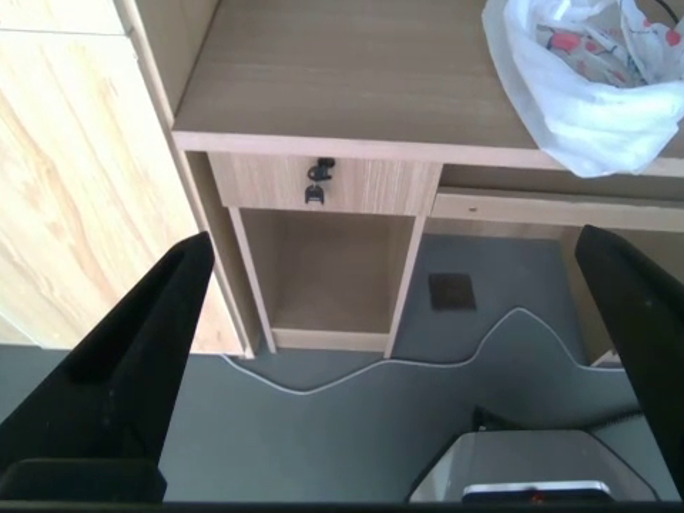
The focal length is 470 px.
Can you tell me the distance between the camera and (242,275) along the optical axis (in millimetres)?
905

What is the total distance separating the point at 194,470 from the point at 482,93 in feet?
3.00

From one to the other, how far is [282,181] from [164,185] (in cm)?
15.4

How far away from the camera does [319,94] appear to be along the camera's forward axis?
589 millimetres

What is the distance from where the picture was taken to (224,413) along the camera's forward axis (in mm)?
1054

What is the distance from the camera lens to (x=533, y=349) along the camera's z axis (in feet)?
3.79

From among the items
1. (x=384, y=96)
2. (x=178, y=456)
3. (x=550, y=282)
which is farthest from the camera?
(x=550, y=282)

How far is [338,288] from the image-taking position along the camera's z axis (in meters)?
1.10

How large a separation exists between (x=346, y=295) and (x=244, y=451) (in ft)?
1.34

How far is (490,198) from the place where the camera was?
636 millimetres

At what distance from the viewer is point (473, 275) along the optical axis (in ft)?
4.18

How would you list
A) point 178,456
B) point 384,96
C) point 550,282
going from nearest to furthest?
point 384,96
point 178,456
point 550,282

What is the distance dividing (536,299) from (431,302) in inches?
11.27

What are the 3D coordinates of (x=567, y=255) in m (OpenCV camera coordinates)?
(0.635, -0.001, 1.302)

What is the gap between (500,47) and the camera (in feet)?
1.93

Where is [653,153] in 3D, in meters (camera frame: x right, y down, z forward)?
(0.341, -0.113, 0.505)

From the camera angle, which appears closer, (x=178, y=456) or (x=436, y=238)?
(x=178, y=456)

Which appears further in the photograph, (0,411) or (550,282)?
(550,282)

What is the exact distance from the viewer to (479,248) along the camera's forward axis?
1.32 meters

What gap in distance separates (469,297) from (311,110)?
807 mm

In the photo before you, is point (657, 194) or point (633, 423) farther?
point (633, 423)

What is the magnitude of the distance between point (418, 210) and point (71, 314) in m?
0.70

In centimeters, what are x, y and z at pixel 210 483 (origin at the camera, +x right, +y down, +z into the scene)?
(-27.6, 47.8, 97.2)
